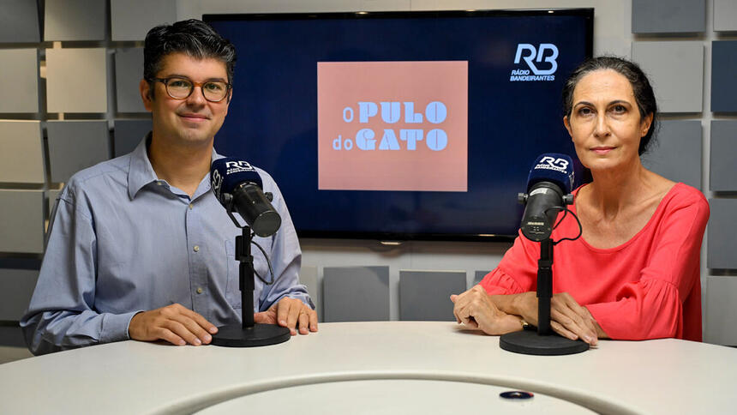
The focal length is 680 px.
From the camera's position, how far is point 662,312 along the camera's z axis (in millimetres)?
1729

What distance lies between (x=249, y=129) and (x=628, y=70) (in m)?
2.06

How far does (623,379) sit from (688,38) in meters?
2.48

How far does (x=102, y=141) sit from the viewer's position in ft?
11.9

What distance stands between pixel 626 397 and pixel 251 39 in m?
2.77

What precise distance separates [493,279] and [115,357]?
3.65ft

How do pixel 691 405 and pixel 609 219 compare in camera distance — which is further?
pixel 609 219

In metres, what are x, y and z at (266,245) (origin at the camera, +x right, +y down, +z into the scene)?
(-0.32, 0.12, 2.13)

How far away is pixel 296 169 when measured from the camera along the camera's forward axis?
354 cm

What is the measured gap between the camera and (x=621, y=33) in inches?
130

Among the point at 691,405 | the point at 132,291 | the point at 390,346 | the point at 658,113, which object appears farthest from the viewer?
the point at 658,113

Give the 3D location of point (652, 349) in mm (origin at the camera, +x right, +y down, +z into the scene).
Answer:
(654, 327, 1575)

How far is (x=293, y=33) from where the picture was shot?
3471mm

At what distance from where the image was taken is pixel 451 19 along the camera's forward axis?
3.36 meters

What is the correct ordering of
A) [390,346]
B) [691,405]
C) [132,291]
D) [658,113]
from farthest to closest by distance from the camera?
[658,113], [132,291], [390,346], [691,405]

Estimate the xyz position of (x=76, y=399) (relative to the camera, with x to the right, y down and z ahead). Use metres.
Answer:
(-0.54, 0.35, 1.26)

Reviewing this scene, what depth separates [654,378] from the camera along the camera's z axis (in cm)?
135

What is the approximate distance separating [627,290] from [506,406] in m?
0.69

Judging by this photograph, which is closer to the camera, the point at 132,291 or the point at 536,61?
the point at 132,291

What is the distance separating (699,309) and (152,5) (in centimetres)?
294

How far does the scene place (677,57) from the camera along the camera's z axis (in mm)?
3242

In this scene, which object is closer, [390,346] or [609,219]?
[390,346]

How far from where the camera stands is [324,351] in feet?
5.17
